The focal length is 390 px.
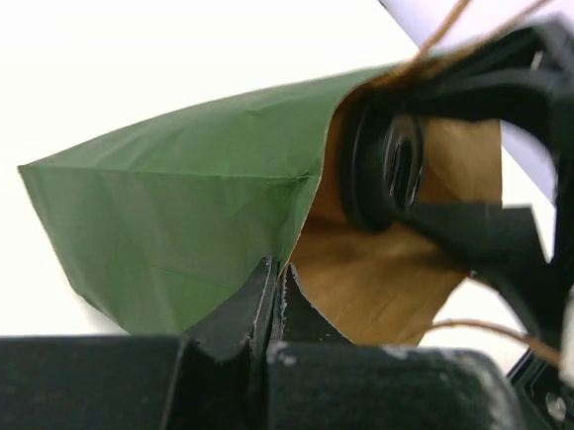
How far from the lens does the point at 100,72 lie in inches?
18.11

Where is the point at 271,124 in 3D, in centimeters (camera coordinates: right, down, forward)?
(-0.6, -3.5, 15.3)

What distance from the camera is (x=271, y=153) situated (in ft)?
0.465

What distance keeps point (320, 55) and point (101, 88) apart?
351mm

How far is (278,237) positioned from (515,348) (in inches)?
19.04

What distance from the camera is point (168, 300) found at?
203 mm

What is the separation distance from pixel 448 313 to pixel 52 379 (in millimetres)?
504

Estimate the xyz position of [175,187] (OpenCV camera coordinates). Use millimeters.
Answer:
(-48, -12, 170)

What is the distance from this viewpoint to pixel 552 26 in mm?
153

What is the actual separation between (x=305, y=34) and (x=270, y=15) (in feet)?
0.211

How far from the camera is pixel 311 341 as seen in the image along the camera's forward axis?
7.4cm

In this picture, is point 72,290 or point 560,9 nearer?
point 72,290

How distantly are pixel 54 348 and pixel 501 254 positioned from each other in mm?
202

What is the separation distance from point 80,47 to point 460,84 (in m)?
0.462

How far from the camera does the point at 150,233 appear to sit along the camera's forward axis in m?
0.195

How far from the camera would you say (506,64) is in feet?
0.542

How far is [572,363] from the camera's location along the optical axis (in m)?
0.103

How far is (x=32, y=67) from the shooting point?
0.429 m

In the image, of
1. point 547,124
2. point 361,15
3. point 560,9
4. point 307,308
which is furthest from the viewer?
point 361,15

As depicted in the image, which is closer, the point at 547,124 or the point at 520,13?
the point at 547,124

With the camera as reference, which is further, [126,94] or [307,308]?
[126,94]

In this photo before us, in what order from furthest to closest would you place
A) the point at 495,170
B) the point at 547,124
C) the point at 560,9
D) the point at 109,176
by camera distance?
the point at 560,9 > the point at 495,170 > the point at 109,176 > the point at 547,124

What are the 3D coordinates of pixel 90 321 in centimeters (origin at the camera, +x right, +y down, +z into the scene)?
(-16.6, 9.1, 32.7)
